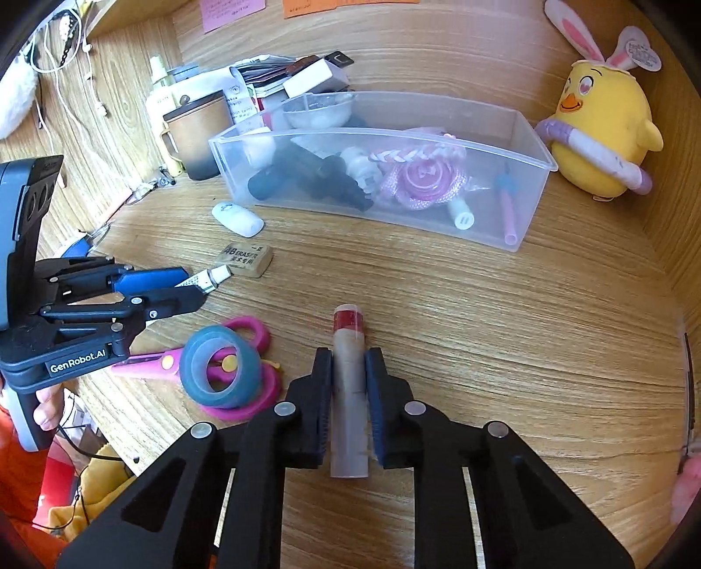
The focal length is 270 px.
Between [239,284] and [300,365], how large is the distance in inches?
3.10

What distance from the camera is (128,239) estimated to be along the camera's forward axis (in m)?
0.259

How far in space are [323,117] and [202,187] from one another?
0.593 ft

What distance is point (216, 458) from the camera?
2.39 inches

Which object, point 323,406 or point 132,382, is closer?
point 323,406

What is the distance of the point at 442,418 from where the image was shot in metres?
0.071

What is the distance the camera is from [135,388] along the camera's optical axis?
0.130 m

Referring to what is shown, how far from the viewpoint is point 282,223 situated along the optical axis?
218 millimetres

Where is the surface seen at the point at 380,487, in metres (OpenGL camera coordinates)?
(0.015, -0.083, -0.092)

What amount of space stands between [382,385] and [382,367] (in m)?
0.012

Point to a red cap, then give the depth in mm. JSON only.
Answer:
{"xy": [349, 320], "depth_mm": 130}

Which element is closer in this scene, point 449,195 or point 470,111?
point 449,195

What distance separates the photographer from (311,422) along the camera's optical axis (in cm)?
7.5

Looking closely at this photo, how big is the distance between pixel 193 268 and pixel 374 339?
0.515 ft

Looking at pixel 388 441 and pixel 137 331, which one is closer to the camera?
pixel 388 441

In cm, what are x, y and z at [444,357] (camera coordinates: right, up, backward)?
(5.0, -3.3, -12.7)

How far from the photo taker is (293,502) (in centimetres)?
9.0

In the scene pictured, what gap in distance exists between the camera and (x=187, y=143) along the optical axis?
0.269 meters
